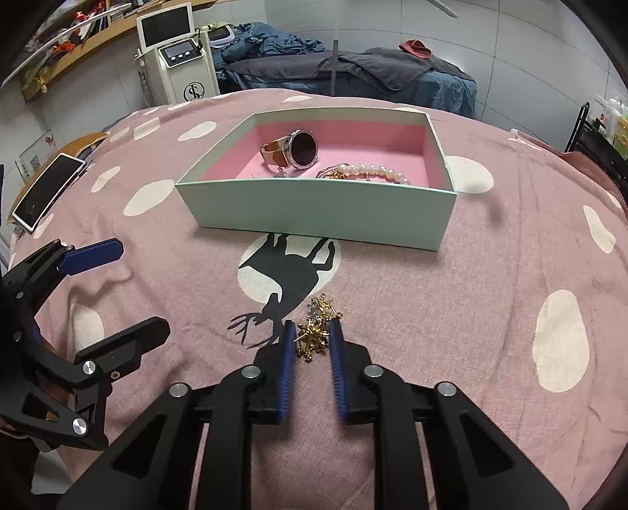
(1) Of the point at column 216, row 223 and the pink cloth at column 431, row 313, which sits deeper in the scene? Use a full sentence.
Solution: As for the point at column 216, row 223 and the pink cloth at column 431, row 313, the farther away is the point at column 216, row 223.
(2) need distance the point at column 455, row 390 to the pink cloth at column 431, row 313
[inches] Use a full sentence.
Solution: Measured in 3D, the distance from the point at column 455, row 390 to the pink cloth at column 431, row 313 is 2.5 inches.
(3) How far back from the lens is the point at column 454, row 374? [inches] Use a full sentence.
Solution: The camera depth at the point at column 454, row 374 is 3.8 inches.
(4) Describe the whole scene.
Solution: A black gripper with blue pads reaches over a table covered in a pink cloth with pale spots and a dark deer design, holding or about to hold a small gold-coloured cluster. Beyond it is a pale green box with a pink interior that has a watch and a beaded bracelet inside. Part of another gripper is at the left, and the background shows a white machine with a screen and some dark and blue fabric against a white wall.
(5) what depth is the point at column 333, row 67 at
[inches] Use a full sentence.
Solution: In camera coordinates, the point at column 333, row 67 has a depth of 22.1 inches.
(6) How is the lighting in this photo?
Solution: Bright and fairly even.
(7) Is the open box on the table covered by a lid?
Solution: No, the box has no lid on it.
